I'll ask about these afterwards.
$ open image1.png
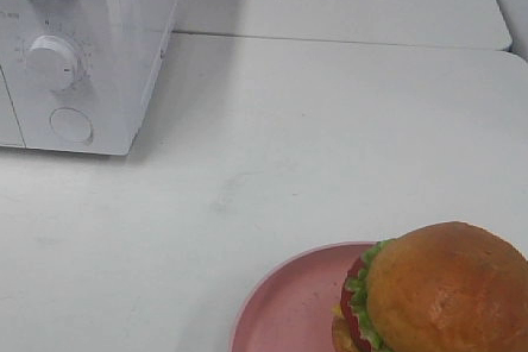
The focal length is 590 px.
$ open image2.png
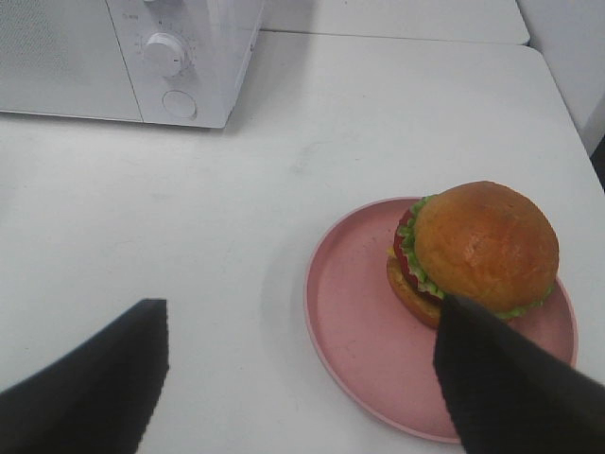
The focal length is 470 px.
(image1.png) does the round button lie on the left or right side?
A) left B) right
A)
